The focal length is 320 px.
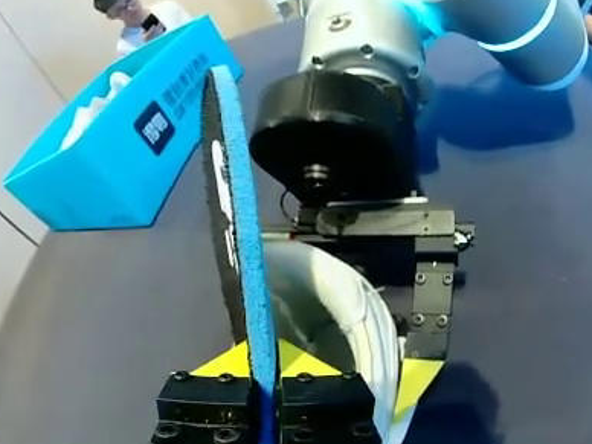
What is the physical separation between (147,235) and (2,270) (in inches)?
55.74

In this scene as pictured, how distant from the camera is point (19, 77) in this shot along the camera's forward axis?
3.693ft

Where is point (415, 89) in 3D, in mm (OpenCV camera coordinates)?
(82, -89, 195)

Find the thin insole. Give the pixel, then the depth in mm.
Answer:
(241, 212), 94 mm

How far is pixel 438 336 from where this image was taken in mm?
134

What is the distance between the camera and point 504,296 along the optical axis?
0.594 ft

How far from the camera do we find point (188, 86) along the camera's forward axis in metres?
0.425

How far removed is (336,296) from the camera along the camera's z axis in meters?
0.129

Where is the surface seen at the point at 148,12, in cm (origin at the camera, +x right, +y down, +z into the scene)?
(-74.3, -109.7, 129.5)

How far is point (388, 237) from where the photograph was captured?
157 millimetres

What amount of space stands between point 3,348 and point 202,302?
40.8 cm

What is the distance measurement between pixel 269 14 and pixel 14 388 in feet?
8.373

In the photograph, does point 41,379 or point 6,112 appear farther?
point 6,112

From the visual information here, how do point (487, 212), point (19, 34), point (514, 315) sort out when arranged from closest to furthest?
point (514, 315)
point (487, 212)
point (19, 34)

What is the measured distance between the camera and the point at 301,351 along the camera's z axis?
0.104m

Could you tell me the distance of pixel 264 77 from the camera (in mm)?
519

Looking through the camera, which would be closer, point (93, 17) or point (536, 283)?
point (536, 283)

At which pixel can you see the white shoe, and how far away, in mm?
(345, 304), 127 mm

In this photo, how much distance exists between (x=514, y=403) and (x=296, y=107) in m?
0.203
